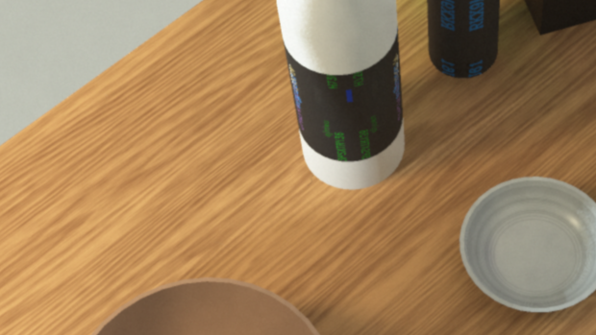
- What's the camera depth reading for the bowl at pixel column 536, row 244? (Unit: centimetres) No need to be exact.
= 102
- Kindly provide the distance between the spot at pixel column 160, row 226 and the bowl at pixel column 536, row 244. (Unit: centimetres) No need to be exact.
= 27
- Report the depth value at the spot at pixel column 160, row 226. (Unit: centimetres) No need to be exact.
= 106
